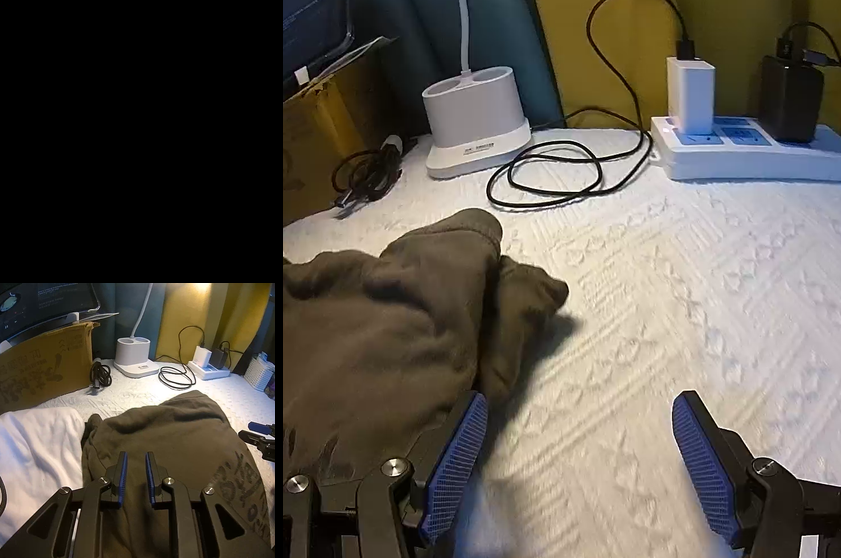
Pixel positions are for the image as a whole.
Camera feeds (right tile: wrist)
(1) How far does pixel column 356, row 268 lie from the point of view of this shot?
Solution: 19.2 centimetres.
(2) farther from camera: the power strip seen at column 760, row 151 than the garment seen at column 366, row 329?
Solution: Yes.
(3) I'm trying to figure out if pixel column 306, row 268 or pixel column 755, row 361 is closer to the camera. Which?
Solution: Pixel column 755, row 361.
(4) which one closer to camera, pixel column 353, row 284 or pixel column 826, row 404?
Solution: Pixel column 826, row 404.
(5) distance from the power strip seen at column 760, row 151 to the garment seen at column 366, row 329?
Solution: 27.5 centimetres.
(6) Estimate how far from the lens pixel column 636, row 469 is.
Solution: 11.8 centimetres.
